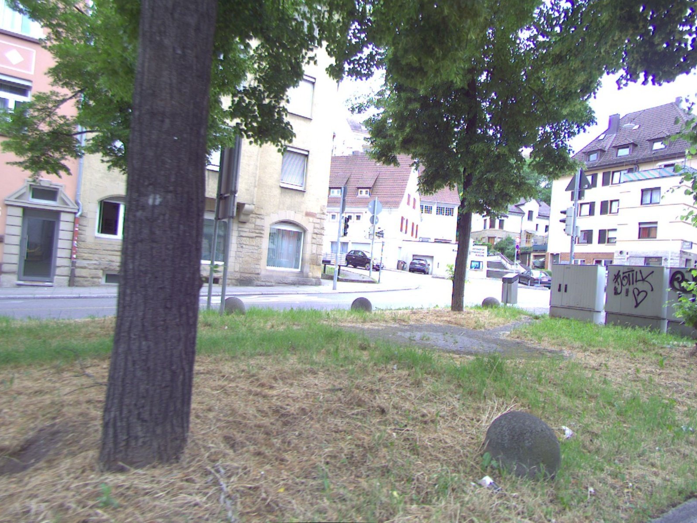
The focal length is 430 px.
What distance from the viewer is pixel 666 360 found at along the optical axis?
616 centimetres

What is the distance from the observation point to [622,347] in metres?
6.70

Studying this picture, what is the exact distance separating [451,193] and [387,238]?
22.8m

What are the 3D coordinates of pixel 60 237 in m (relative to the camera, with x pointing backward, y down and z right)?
(-14.44, -0.81, -10.02)

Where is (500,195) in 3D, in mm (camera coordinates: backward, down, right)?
(-9053, -1313, 3124)

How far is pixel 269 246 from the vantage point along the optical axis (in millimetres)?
19406

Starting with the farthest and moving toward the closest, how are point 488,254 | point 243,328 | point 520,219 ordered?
point 520,219 > point 488,254 > point 243,328

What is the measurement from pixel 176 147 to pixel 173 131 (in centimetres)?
9

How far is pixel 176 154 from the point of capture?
2405mm

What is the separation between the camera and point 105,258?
15.2 m

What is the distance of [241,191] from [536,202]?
2528 inches

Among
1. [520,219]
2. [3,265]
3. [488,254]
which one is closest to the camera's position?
[3,265]

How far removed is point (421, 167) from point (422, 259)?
33147 millimetres

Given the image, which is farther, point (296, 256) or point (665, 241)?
point (665, 241)

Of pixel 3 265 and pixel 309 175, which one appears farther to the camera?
pixel 309 175

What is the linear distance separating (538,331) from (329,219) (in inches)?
1612

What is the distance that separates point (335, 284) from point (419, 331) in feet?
39.1

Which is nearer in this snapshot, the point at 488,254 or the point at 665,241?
the point at 665,241

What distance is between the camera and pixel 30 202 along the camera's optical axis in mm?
13951

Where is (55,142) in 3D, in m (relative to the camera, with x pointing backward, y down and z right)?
(-6.37, -1.74, -4.48)

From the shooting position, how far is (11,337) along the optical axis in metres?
4.74

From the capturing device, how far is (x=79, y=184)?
582 inches

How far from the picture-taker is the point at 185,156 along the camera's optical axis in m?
2.46
